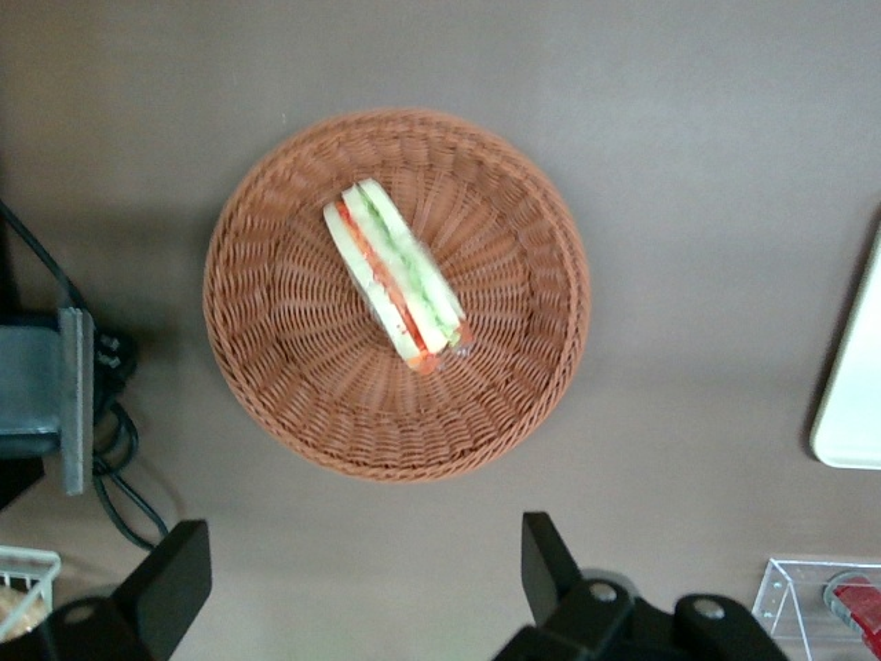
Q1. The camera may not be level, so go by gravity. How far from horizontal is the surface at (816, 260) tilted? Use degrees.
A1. 0°

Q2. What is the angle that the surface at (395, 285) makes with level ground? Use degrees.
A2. 42°

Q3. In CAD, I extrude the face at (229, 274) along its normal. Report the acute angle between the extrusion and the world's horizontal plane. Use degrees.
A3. 26°

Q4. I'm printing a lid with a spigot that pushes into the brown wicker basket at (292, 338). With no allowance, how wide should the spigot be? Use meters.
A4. 0.273 meters

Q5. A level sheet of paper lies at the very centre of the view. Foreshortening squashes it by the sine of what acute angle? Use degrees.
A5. 72°

